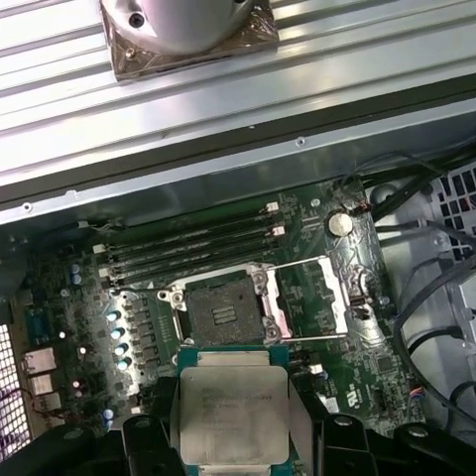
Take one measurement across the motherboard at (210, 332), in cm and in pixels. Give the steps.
Physical span ~ 30.1 cm
Opposite edges: (26, 363), (393, 302)
Apparent span = sqrt((393 - 26)**2 + (363 - 302)**2) = 372 px
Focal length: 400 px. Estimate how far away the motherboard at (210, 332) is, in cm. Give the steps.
Distance = focal length * physical span / apparent span = 400 * 30.1 / 372 = 32.4 cm
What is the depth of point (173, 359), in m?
0.329
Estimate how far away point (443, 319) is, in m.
0.342
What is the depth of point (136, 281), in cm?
33.6
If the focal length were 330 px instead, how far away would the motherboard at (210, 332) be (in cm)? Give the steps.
Distance = focal length * physical span / apparent span = 330 * 30.1 / 372 = 26.7 cm
